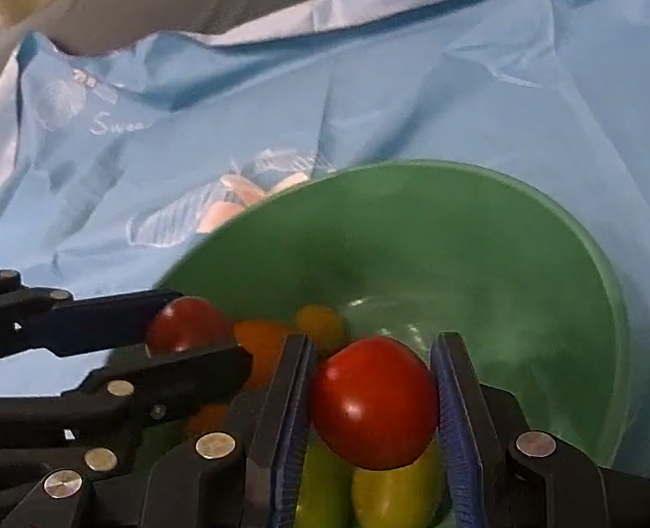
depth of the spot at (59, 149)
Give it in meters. ~0.61 m.
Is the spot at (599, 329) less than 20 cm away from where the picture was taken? Yes.
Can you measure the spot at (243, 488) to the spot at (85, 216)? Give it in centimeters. ~44 cm.
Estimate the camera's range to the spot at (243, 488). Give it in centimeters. ~8 cm.
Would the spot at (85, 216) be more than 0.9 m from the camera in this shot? No.
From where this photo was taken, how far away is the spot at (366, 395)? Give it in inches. ~4 in.
